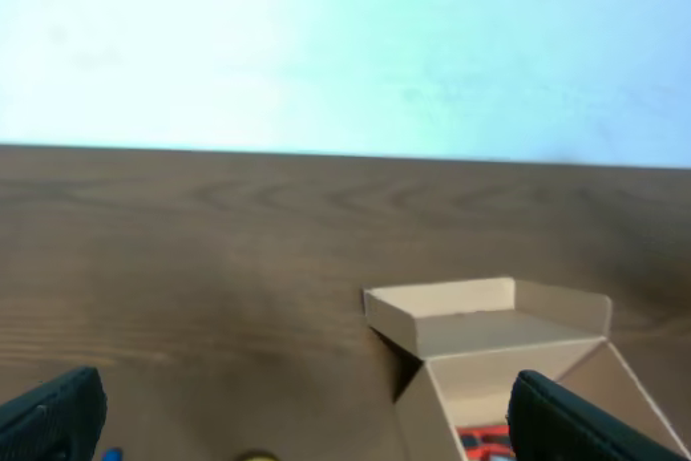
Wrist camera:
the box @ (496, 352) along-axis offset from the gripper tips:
227mm
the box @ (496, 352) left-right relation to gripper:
right
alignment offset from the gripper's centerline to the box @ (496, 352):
173mm right and 184mm down
